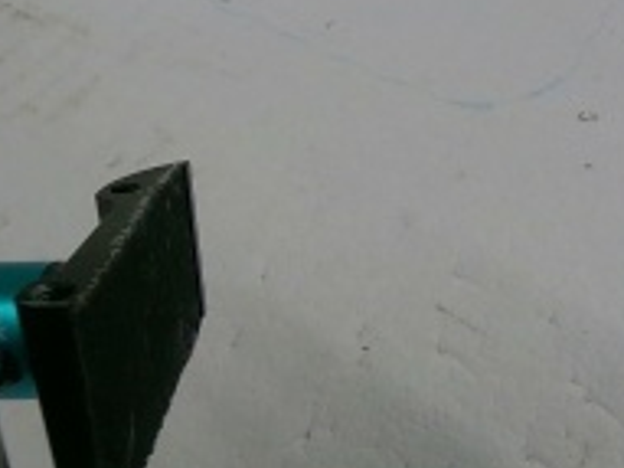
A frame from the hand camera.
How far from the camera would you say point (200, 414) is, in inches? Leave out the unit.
6.0

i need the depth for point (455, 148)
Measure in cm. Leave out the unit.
19.7

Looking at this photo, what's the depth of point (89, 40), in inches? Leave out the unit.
9.1

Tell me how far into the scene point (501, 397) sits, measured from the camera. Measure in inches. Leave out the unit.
5.9

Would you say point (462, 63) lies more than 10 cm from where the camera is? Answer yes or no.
yes

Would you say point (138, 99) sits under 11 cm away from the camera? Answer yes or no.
no

